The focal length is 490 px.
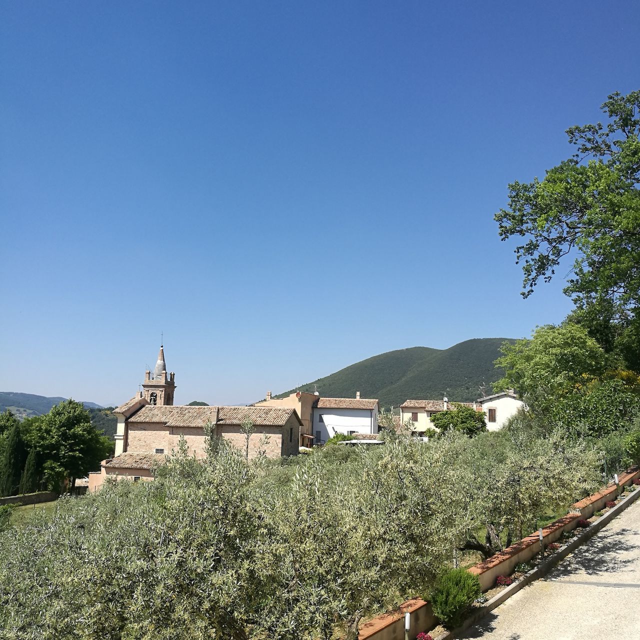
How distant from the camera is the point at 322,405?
6153cm

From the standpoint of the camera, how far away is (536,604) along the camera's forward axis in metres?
12.1

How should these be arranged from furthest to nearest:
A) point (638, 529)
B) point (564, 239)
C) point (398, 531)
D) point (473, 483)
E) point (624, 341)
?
point (624, 341) > point (564, 239) > point (638, 529) > point (473, 483) > point (398, 531)

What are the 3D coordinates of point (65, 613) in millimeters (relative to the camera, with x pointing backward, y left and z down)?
(-5715, 2958, 3405)

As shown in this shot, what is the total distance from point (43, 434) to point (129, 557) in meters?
49.9

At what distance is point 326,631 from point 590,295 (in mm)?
19529

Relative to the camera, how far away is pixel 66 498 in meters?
16.6

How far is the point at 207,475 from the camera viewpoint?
6.56m

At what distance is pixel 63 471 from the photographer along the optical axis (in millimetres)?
48062

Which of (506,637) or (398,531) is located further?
(506,637)

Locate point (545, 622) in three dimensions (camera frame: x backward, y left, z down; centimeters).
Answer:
(-1101, -505, 676)

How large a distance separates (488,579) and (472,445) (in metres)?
12.6

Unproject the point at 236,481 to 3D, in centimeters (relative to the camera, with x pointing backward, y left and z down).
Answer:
(-658, 112, 216)

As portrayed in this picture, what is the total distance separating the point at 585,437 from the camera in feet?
77.5

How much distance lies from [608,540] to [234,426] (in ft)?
109

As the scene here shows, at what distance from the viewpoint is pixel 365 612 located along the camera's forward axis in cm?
798

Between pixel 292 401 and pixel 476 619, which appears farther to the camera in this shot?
pixel 292 401

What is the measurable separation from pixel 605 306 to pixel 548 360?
1130 centimetres

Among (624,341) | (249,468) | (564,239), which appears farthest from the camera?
(624,341)

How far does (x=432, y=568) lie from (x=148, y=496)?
6820 millimetres

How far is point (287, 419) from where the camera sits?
143ft

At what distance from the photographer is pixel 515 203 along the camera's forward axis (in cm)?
2106

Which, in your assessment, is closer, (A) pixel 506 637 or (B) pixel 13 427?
(A) pixel 506 637
